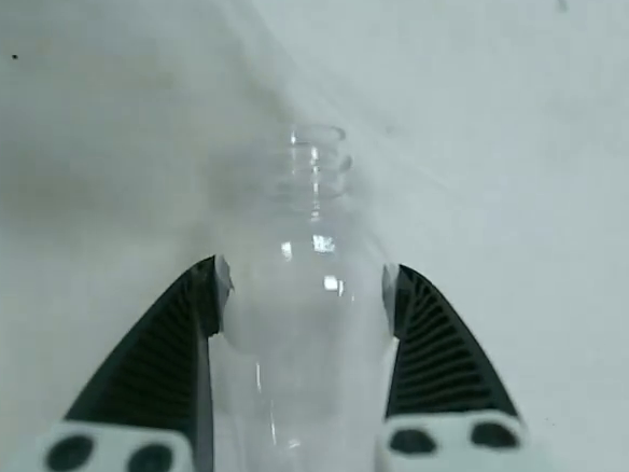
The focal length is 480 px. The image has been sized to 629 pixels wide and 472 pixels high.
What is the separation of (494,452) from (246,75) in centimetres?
10.8

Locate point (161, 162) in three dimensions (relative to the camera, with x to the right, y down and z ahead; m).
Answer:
(-0.044, -0.021, 0.141)

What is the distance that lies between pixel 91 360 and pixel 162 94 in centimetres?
9.1

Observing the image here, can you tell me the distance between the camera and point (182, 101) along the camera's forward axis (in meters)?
0.135

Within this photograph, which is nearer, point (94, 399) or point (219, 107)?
point (94, 399)

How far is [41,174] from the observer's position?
140mm

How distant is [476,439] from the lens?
3.05 inches

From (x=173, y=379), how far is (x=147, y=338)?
0.038ft

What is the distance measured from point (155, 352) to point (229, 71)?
0.253 ft

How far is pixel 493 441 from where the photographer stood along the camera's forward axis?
7.7 cm

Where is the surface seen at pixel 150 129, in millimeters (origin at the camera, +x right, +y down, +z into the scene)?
(-46, -30, 137)

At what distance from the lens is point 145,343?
100 mm

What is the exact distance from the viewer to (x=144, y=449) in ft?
0.249

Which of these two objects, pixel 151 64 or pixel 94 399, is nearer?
pixel 94 399

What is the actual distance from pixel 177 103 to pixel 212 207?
3.1 cm

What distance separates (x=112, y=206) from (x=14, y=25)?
0.174 feet

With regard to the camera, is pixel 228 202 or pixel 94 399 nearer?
pixel 94 399

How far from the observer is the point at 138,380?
92 mm

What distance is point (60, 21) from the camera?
12.6cm

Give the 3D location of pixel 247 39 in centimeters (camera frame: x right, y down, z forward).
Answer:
(-1.8, -5.3, 13.0)

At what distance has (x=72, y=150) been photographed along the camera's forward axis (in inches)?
5.45
